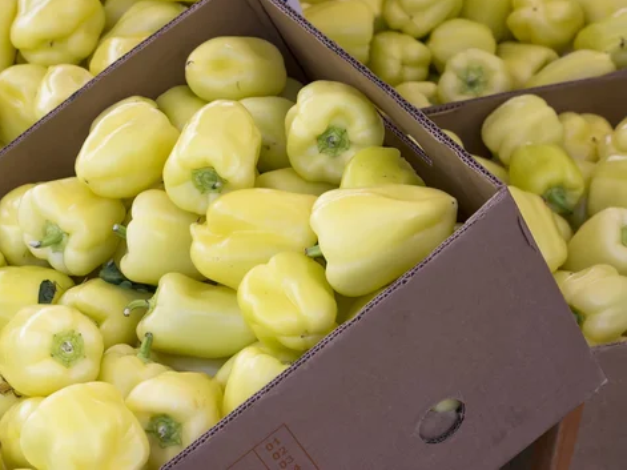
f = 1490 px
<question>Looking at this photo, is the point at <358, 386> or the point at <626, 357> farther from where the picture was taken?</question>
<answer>point at <626, 357></answer>
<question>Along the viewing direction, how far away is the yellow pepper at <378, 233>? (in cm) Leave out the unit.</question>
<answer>110.2</answer>
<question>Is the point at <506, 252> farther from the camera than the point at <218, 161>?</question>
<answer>Nope.</answer>
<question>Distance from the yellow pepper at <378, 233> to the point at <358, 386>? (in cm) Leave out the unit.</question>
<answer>12.8</answer>
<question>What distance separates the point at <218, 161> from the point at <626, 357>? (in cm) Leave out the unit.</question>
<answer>36.3</answer>
